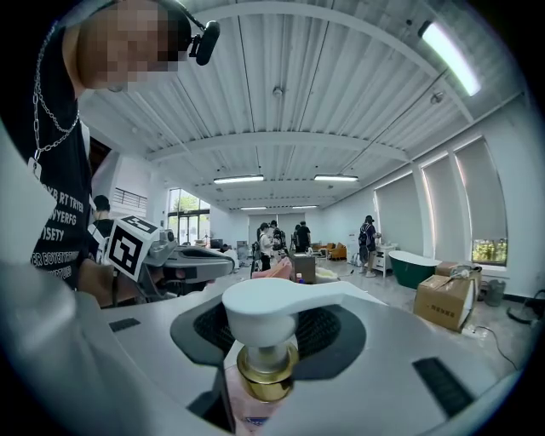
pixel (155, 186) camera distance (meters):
2.034
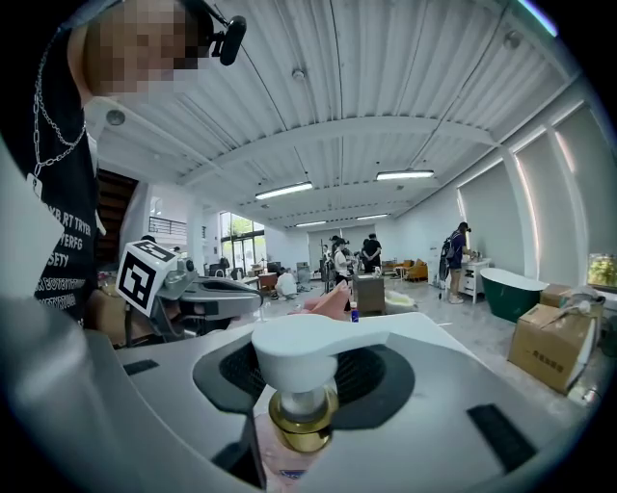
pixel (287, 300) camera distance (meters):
4.046
